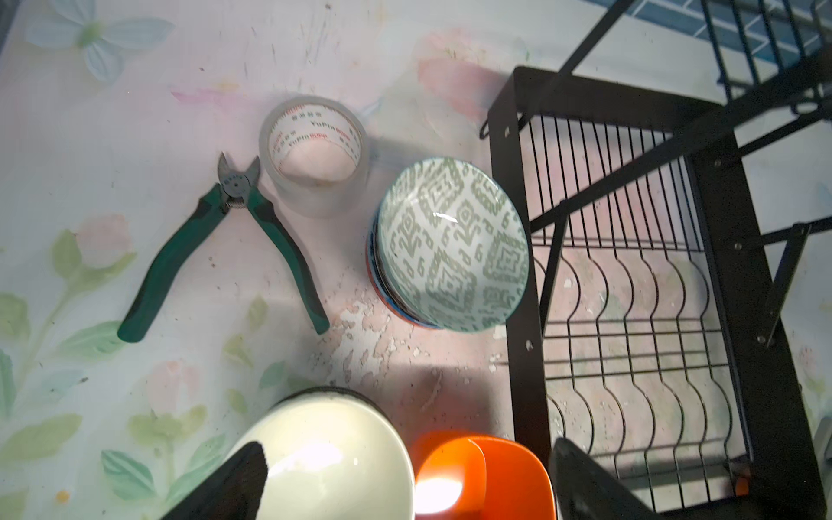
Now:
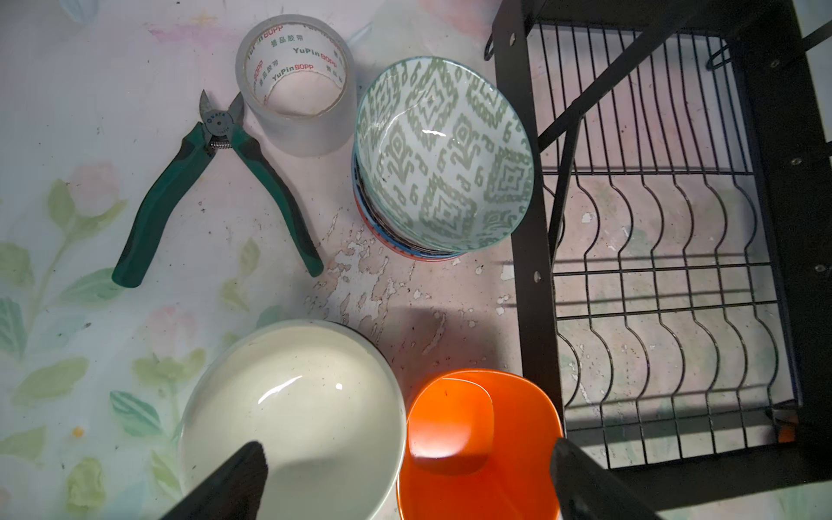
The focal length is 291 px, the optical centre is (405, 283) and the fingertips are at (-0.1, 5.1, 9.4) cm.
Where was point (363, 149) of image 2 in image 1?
[380, 231]
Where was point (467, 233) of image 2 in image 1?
[469, 307]
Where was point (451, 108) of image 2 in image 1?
[457, 195]
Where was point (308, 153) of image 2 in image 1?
[319, 215]
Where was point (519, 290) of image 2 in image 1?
[511, 353]
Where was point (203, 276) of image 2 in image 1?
[208, 331]
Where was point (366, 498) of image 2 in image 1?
out of view
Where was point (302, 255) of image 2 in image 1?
[310, 314]
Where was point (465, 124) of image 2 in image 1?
[467, 207]
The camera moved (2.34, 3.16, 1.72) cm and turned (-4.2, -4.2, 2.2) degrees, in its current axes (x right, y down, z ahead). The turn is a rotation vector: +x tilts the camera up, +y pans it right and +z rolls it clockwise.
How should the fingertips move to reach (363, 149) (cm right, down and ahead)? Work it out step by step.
Match in image 1: (380, 231)
Lens distortion: small, but non-square pixels can throw off triangulation
Depth by eye ≈ 18.7 cm
Right of the camera ≈ -2.7 cm
Down from the camera ≈ -8.1 cm
From the fingertips = (right, down, depth) - fingertips = (-2.7, -8.1, 18.7) - (-0.1, 5.1, 9.4) = (-2.6, -13.2, 9.3) cm
Would closing now pinch that exact spot? no
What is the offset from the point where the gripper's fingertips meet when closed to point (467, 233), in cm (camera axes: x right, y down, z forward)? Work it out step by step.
Match in image 1: (469, 307)
Lens distortion: small, but non-square pixels can throw off triangulation
Depth by eye ≈ 21.5 cm
Right of the camera ≈ 4.6 cm
Down from the camera ≈ -3.4 cm
From the fingertips = (right, down, depth) - fingertips = (4.6, -3.4, 21.5) - (-0.1, 5.1, 9.4) = (4.7, -8.5, 12.1) cm
Would closing now pinch that exact spot? no
